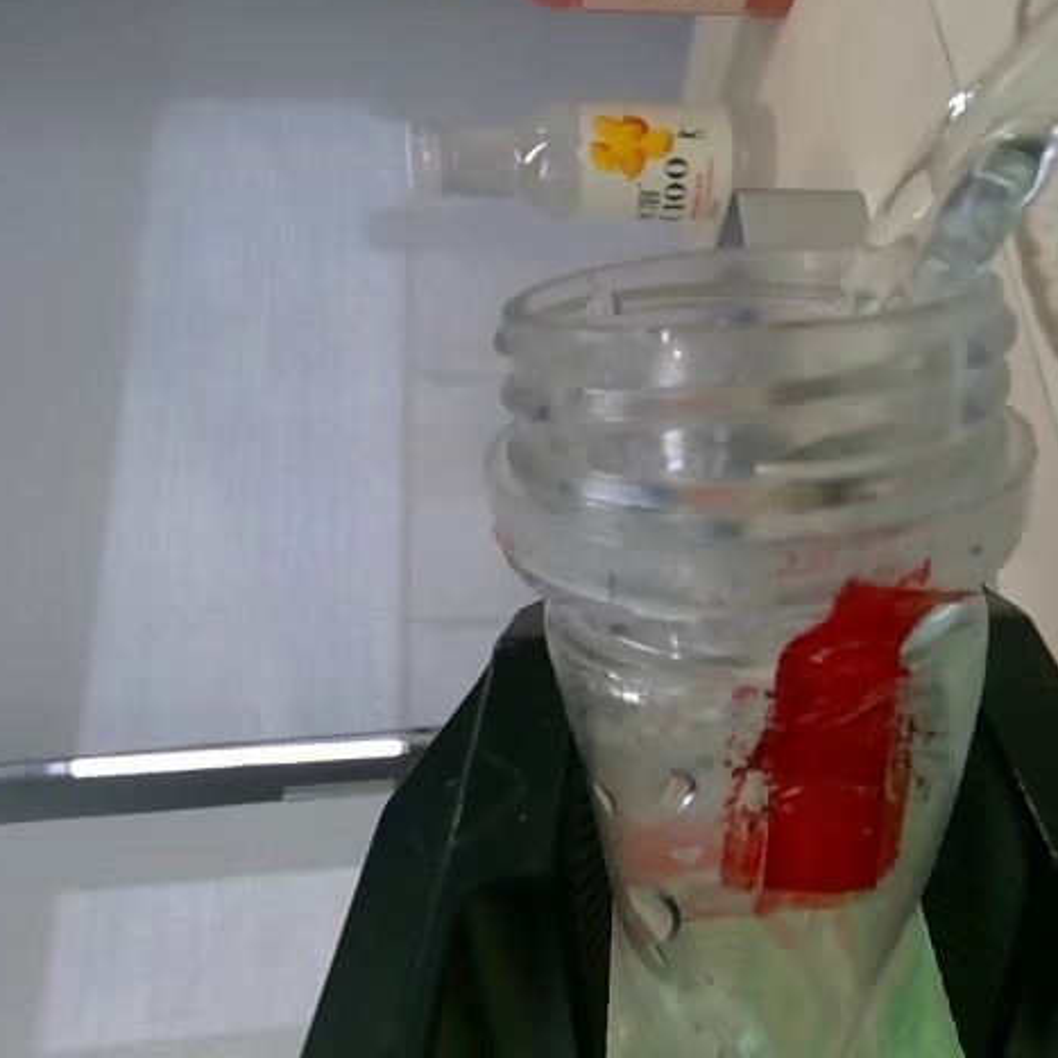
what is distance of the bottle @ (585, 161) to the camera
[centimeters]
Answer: Roughly 46.9 centimeters.
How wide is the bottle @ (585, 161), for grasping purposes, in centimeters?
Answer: About 6.0 centimeters across.
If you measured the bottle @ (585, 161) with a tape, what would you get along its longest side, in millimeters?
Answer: About 190 millimeters, I think.
